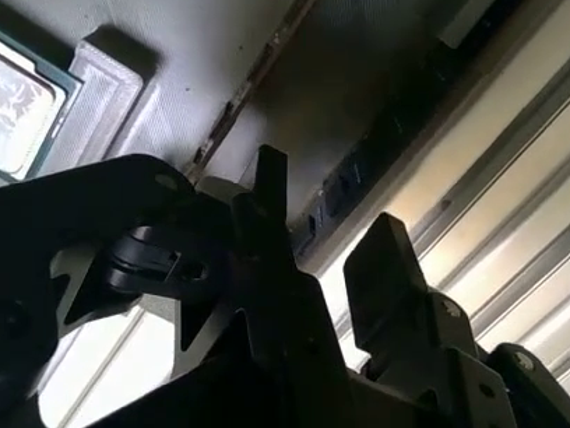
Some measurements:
**Question:** What's the distance from my viewpoint to the spot at pixel <129, 67>? Measure in centimetres. A rough figure will do.
**Answer:** 14 centimeters

**Question:** What's the distance from my viewpoint to the spot at pixel <48, 255>? Measure in centimetres. A rough figure will do.
**Answer:** 8 centimeters

**Question:** What's the distance from my viewpoint to the spot at pixel <250, 235>? Measure in centimetres. A rough figure will do.
**Answer:** 10 centimeters

**Question:** What's the distance from my viewpoint to the spot at pixel <527, 249>? Measure in centimetres. A rough figure will do.
**Answer:** 18 centimeters

**Question:** What's the distance from my viewpoint to the spot at pixel <442, 16>? Measure in centimetres. A rough figure will do.
**Answer:** 14 centimeters

**Question:** What's the distance from my viewpoint to the spot at pixel <11, 343>? Measure in centimetres. A rough figure will do.
**Answer:** 7 centimeters

**Question:** Let me know the depth of the spot at pixel <552, 395>. Measure in centimetres. A rough figure will do.
**Answer:** 10 centimeters

